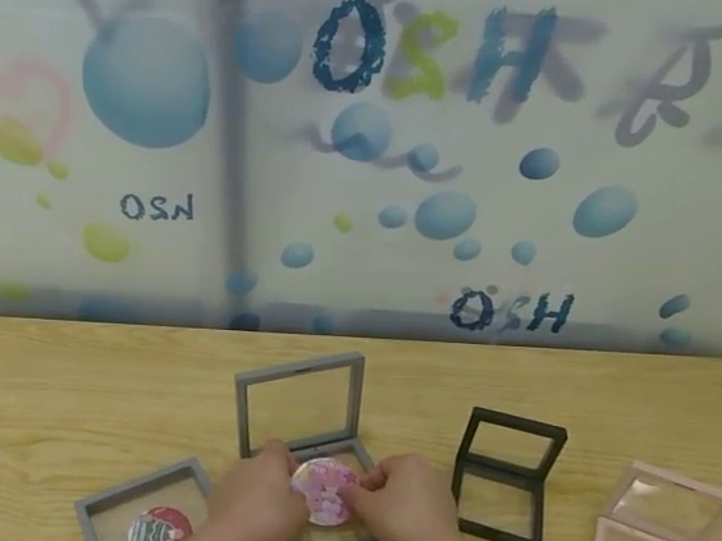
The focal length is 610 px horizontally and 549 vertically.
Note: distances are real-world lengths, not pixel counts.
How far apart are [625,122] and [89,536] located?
1.966 ft

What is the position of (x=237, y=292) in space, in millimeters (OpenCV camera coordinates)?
(-141, 28, 690)

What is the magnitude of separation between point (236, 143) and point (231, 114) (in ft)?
0.110

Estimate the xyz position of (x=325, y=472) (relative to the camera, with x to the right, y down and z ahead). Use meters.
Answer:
(-0.028, 0.184, 0.498)

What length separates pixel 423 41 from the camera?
54.8 cm

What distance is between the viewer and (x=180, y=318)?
706 millimetres

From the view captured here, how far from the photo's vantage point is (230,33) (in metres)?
0.512

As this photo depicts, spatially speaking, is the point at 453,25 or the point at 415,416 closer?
the point at 453,25

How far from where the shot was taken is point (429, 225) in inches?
25.90

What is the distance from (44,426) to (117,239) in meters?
0.233

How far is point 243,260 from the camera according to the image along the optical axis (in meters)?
0.667

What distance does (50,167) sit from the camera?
1.888ft

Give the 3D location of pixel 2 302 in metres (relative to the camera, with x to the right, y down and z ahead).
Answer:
(-0.429, 0.042, 0.664)

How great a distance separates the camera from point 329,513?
48.2 cm

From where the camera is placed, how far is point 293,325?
0.725 meters

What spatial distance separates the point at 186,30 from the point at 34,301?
39.7cm

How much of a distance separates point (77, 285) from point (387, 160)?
383 mm

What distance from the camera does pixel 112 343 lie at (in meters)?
0.631

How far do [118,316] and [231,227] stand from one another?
0.199m
